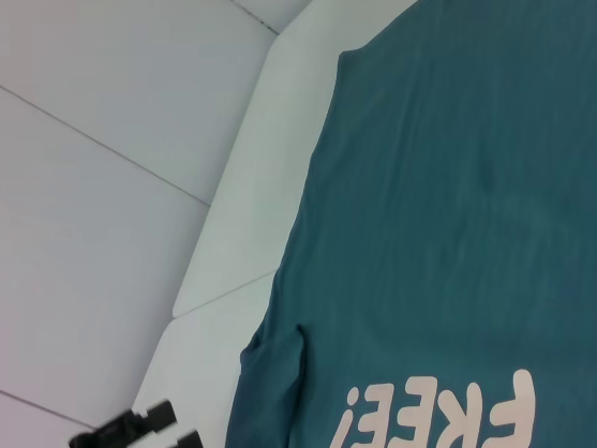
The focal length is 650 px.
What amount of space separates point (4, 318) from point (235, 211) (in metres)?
0.336

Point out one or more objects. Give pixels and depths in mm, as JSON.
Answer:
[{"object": "shirt", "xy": [456, 223], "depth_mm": 473}]

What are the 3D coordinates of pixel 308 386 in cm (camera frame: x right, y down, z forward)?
(0.8, 13.2, 53.1)

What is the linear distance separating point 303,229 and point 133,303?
385 mm

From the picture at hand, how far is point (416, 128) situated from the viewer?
591 millimetres

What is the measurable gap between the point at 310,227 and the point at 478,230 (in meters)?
0.255

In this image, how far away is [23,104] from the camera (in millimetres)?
942

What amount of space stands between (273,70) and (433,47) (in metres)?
0.532

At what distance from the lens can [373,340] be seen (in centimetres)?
48.7

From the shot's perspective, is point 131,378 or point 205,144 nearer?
point 131,378

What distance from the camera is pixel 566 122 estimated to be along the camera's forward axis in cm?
42.5

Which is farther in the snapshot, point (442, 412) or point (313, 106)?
point (313, 106)

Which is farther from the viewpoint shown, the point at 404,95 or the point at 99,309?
the point at 99,309

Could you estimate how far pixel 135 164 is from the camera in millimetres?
1016

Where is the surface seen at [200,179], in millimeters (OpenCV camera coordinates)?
(-162, -74, 1072)

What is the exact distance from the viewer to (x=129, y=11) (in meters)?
1.066

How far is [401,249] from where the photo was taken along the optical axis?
1.695 ft

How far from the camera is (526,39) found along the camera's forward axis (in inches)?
20.09
